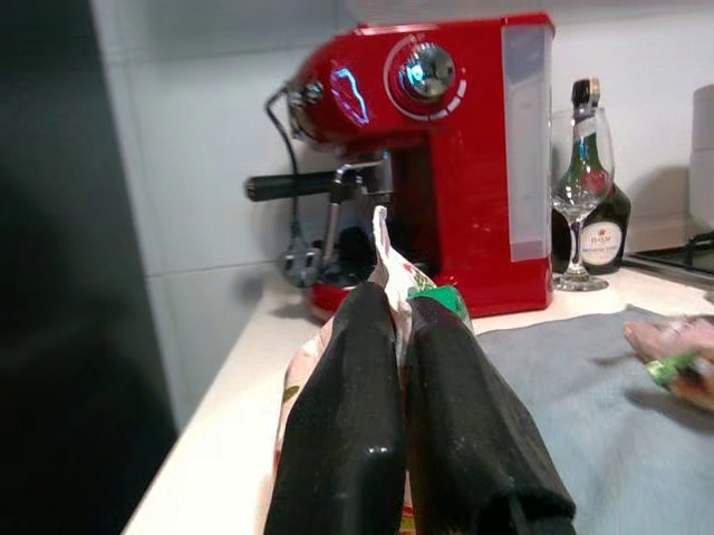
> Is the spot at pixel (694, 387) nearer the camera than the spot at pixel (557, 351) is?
Yes
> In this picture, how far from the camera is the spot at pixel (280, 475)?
6.1cm or so.
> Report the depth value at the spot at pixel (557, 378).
Maybe 29.9cm.
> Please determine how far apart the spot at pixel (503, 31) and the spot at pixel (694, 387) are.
Just about 32.6cm.
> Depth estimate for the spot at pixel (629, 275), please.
Roughly 55.1cm from the viewpoint.
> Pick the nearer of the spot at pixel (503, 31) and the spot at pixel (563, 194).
The spot at pixel (503, 31) is in front.
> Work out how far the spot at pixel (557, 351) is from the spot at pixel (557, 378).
My estimate is 4.7cm.
